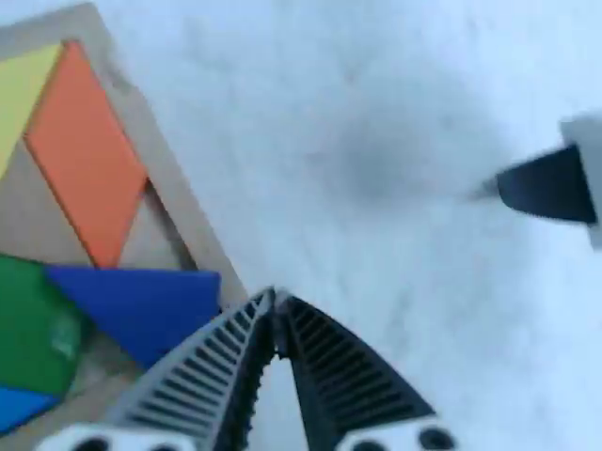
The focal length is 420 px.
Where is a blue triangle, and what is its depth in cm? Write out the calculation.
Pixel: (142, 301)
Endpoints: (130, 356), (134, 270)
Apparent span = √((134 - 130)² + (356 - 270)²) = 86 px
Actual span ≈ 2.5 cm
Distance from the camera = focal length × actual span / apparent span = 420 × 2.5 / 86 = 12.2 cm
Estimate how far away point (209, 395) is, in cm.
8.7
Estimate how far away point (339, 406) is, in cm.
8.6
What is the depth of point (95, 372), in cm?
12.9
